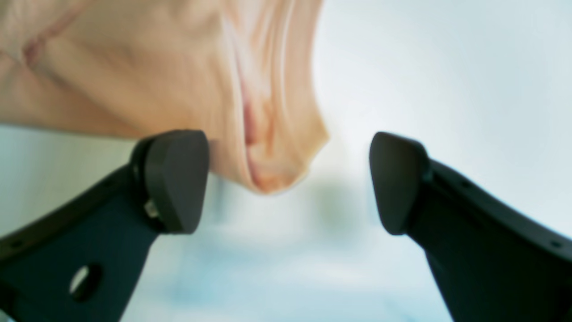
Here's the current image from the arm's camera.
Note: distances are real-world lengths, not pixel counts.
**Question:** How far are the spot at pixel column 417, row 279 and the spot at pixel column 504, row 149 from each other?
**Answer:** Looks like 8.7 centimeters.

**Question:** Could you estimate how far the spot at pixel column 373, row 15 is from the camera?
**Answer:** Depth: 14.7 centimeters.

**Question:** Which is closer to the camera if you compare the spot at pixel column 147, row 223 and the spot at pixel column 268, row 170?
**Answer:** Pretty sure it's the spot at pixel column 147, row 223.

**Question:** What distance is the spot at pixel column 513, row 178 from the camera at?
**Answer:** The spot at pixel column 513, row 178 sits about 13.1 centimeters away.

**Question:** What distance separates the spot at pixel column 417, row 279 from the camera?
**Answer:** Around 14.2 centimeters.

**Question:** Report the point-to-point distance between the spot at pixel column 472, row 245 and the spot at pixel column 373, row 15.
**Answer:** approx 14.1 centimeters

**Question:** Compare the spot at pixel column 472, row 245 with the spot at pixel column 504, row 149: which one is closer to the camera?
**Answer:** Closer: the spot at pixel column 472, row 245

**Question:** How far apart, point to point, are the spot at pixel column 268, row 170 and the spot at pixel column 147, row 223?
**Answer:** Just about 8.4 centimeters.

